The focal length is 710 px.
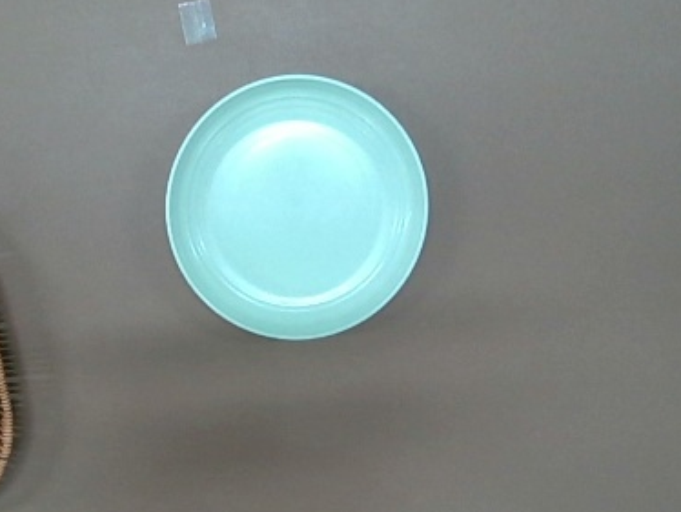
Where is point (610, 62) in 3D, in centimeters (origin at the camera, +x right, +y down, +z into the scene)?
(20.1, -14.4, 57.1)

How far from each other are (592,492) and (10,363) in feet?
1.651

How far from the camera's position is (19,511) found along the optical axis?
0.565 metres

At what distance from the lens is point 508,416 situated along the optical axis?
23.52 inches

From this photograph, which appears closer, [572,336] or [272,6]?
[272,6]

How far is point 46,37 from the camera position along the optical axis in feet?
1.715

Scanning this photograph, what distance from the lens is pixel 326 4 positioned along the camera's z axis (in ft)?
1.783

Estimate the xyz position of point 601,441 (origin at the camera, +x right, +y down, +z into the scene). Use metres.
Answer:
(0.217, 0.157, 0.609)

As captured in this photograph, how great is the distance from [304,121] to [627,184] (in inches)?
10.11

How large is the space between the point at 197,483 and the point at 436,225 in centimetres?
29.2

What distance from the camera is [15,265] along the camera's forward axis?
0.540 metres

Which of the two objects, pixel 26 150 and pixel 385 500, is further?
pixel 385 500

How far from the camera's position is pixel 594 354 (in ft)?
1.964

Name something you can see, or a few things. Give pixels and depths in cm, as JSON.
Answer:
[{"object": "plate", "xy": [297, 206], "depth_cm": 55.4}]

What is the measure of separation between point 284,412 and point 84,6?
353 mm

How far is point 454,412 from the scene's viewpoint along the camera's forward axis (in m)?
0.592

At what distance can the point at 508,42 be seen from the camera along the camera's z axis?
56.1 cm
